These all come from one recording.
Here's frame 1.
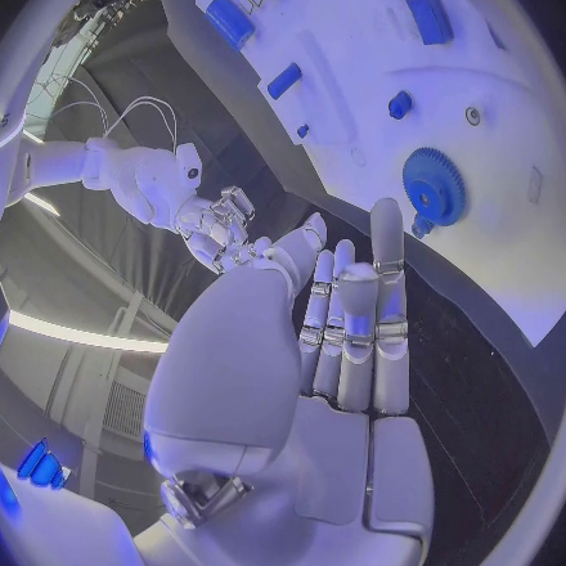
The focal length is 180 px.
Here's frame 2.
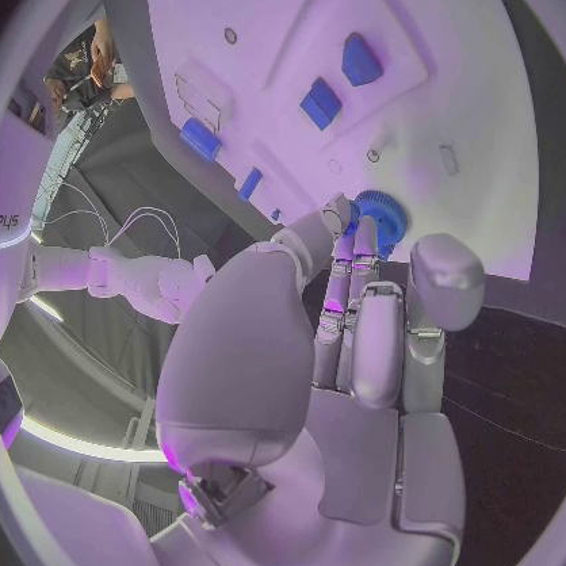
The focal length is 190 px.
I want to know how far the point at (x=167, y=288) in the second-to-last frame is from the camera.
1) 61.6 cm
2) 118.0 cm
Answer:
2
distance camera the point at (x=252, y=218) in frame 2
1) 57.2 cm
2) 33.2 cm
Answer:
1
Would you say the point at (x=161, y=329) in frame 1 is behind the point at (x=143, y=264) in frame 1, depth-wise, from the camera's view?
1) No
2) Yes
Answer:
2
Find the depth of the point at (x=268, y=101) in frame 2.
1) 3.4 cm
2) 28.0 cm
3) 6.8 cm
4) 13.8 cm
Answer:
4
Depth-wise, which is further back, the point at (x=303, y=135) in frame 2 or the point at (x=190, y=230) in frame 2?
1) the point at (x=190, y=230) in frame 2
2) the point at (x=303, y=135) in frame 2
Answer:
1
